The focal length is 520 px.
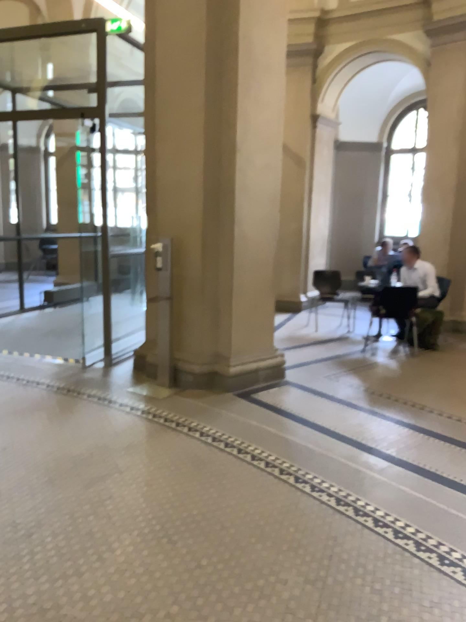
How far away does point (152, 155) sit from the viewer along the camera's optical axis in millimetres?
4762

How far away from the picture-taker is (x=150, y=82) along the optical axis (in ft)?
15.2

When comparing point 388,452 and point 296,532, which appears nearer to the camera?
point 296,532

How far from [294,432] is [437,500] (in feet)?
3.70

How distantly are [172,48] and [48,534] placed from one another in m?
3.84

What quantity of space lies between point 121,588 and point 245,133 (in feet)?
11.6

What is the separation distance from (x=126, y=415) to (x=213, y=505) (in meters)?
1.43

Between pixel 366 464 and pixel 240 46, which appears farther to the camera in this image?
pixel 240 46

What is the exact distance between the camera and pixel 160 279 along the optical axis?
15.8 feet

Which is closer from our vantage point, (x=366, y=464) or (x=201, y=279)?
(x=366, y=464)

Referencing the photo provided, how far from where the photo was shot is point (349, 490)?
9.80ft

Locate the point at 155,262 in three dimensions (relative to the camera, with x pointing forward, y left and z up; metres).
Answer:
(4.85, 0.73, 0.43)

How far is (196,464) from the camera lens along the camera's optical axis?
3.25 metres

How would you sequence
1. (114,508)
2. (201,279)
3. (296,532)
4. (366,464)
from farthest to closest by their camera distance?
(201,279), (366,464), (114,508), (296,532)

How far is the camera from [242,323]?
15.5 ft

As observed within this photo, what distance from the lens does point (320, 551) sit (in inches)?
96.0

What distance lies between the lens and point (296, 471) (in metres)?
3.19

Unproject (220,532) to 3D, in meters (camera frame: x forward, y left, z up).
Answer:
(2.56, 0.06, -1.09)

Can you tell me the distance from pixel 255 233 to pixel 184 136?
103 centimetres

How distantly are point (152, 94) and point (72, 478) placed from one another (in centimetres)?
330

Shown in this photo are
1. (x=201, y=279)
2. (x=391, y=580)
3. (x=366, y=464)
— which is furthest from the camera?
(x=201, y=279)

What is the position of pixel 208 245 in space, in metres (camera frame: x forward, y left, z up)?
(4.59, 0.22, 0.56)

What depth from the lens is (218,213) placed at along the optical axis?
4.54 metres
